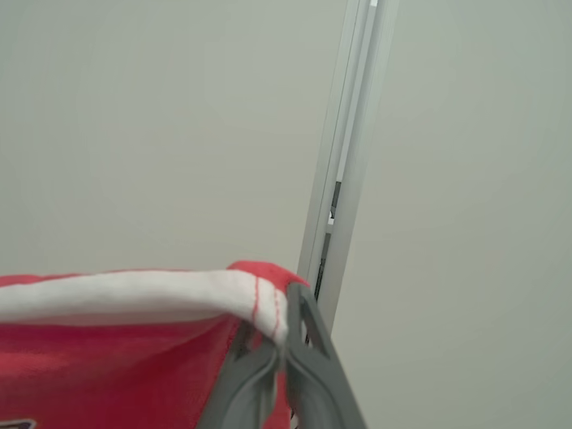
Give me the range from the camera to pixel (360,173).

25.9 inches

Distance of pixel (406,234) from the lens?

25.2 inches

depth of pixel (53,157) relative to pixel (569,311), how much more

5.2 inches

How far is pixel (551,338) away from pixel (360,173)?

15.2 inches

